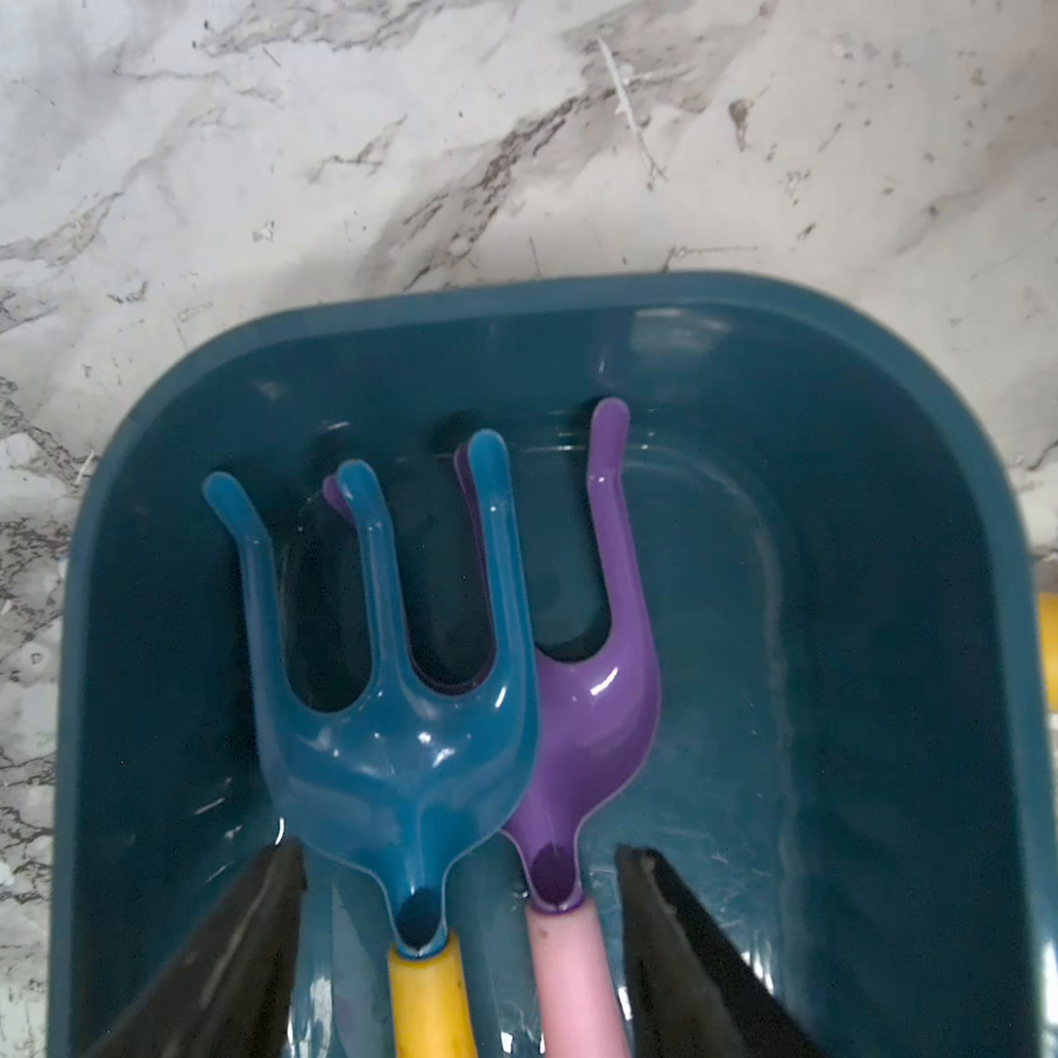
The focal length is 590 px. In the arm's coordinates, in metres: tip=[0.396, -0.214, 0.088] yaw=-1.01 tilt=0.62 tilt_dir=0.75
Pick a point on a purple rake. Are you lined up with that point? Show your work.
Purple rake: pixel (603, 704)
Spot straight below the gripper: (471, 819)
Error right in the image ≈ 0.030 m
Error up in the image ≈ 0.019 m
Image right, in the arm's axes = (cos(yaw), sin(yaw)) = (cos(-1.01), sin(-1.01)) = (0.532, -0.847)
Image up, in the arm's axes = (-sin(yaw), cos(yaw)) = (0.847, 0.532)
Move = error right × image right + error up × image up = 0.030 × (0.532, -0.847) + 0.019 × (0.847, 0.532) = (0.032, -0.015) m
Goal = tip + move = (0.396, -0.214) + (0.032, -0.015) = (0.428, -0.229) m
Distance to move = √(0.032² + (-0.015)²) = 0.035 m
Lined up (within 0.02 m)? 0.035 ≥ 0.02, so no
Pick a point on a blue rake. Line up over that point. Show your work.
Blue rake: pixel (405, 732)
Spot straight below the gripper: (471, 819)
Error right in the image ≈ -0.013 m
Error up in the image ≈ 0.017 m
Image right, in the arm's axes = (cos(yaw), sin(yaw)) = (cos(-1.01), sin(-1.01)) = (0.532, -0.847)
Image up, in the arm's axes = (-sin(yaw), cos(yaw)) = (0.847, 0.532)
Move = error right × image right + error up × image up = -0.013 × (0.532, -0.847) + 0.017 × (0.847, 0.532) = (0.007, 0.020) m
Goal = tip + move = (0.396, -0.214) + (0.007, 0.020) = (0.403, -0.194) m
Distance to move = √(0.007² + 0.020²) = 0.021 m
Lined up before moving (within 0.02 m)? 0.021 ≥ 0.02, so no
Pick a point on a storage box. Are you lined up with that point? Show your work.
Storage box: pixel (879, 513)
Spot straight below the gripper: (471, 819)
Error right in the image ≈ 0.079 m
Error up in the image ≈ 0.056 m
Image right, in the arm's axes = (cos(yaw), sin(yaw)) = (cos(-1.01), sin(-1.01)) = (0.532, -0.847)
Image up, in the arm's axes = (-sin(yaw), cos(yaw)) = (0.847, 0.532)
Move = error right × image right + error up × image up = 0.079 × (0.532, -0.847) + 0.056 × (0.847, 0.532) = (0.089, -0.037) m
Goal = tip + move = (0.396, -0.214) + (0.089, -0.037) = (0.485, -0.251) m
Distance to move = √(0.089² + (-0.037)²) = 0.096 m
Lined up (within 0.02 m)? 0.096 ≥ 0.02, so no
